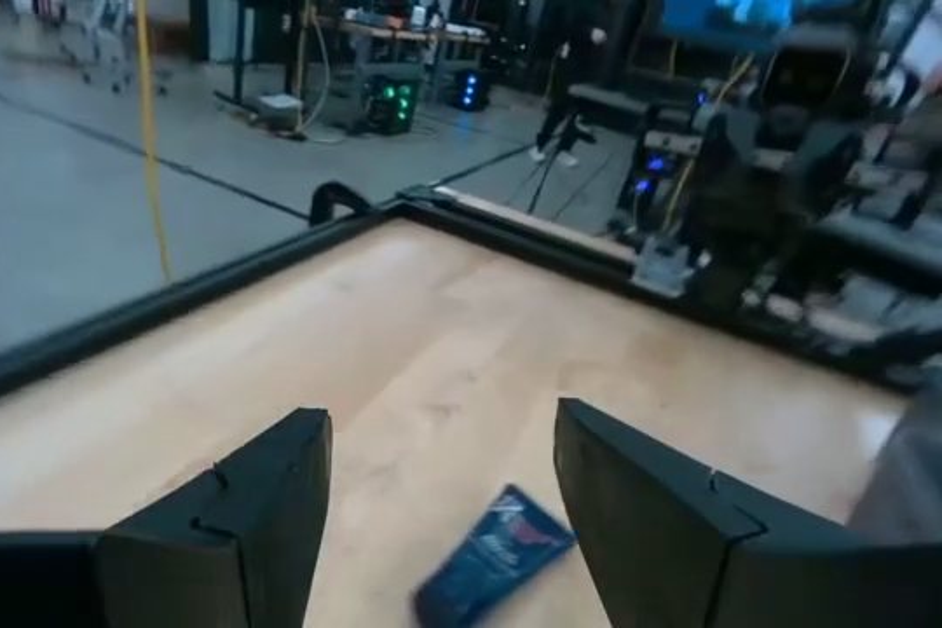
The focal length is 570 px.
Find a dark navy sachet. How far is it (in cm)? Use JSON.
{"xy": [517, 539], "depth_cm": 27.4}
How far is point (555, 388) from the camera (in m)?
0.430
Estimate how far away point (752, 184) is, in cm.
39.0
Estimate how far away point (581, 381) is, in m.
0.444
